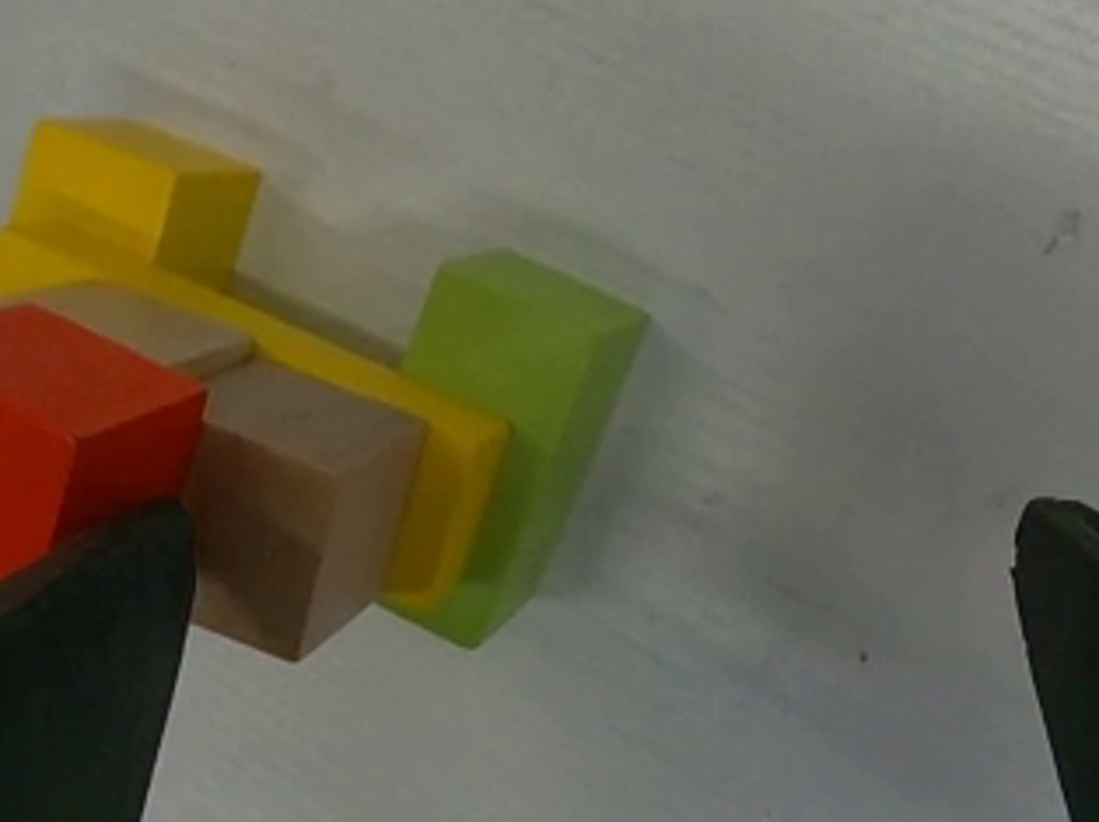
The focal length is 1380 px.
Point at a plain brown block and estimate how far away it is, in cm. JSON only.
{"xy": [302, 470], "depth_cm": 15.4}
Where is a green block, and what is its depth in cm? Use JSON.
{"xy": [519, 341], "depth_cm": 18.1}
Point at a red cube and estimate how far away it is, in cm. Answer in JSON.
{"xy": [15, 428], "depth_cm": 13.8}
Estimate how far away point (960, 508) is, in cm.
19.3
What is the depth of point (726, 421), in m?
0.200
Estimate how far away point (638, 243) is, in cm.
20.0
